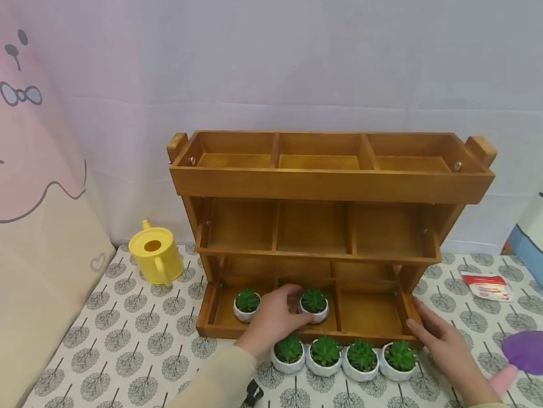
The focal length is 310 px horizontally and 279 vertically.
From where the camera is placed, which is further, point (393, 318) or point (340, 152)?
point (393, 318)

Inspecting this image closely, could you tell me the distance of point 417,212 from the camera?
1.826ft

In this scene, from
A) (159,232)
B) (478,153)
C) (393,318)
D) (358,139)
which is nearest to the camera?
(478,153)

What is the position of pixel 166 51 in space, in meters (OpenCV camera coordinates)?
(-0.182, -0.292, 0.532)

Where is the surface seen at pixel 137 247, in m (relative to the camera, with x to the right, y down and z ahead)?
(-0.285, 0.102, 0.639)

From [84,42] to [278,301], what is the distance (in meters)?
0.606

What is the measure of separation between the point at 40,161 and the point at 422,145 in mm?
644

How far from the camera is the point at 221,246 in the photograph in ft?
1.765

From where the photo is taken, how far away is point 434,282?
0.681 meters

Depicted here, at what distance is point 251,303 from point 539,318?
1.861 feet

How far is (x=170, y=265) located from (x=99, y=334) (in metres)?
0.200

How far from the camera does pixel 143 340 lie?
591 mm

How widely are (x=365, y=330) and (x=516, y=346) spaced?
0.273 meters

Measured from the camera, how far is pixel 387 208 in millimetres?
538

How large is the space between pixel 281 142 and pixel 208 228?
0.215m

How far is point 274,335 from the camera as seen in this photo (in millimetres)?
476

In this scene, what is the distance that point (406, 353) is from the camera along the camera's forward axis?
1.644ft

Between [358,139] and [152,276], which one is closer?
[358,139]

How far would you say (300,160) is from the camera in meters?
0.483

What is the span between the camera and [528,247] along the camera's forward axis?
2.323ft

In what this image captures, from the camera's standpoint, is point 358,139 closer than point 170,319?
Yes

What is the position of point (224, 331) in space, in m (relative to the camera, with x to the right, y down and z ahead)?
(-0.089, 0.269, 0.572)

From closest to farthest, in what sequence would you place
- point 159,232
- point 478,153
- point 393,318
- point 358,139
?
point 478,153 < point 358,139 < point 393,318 < point 159,232
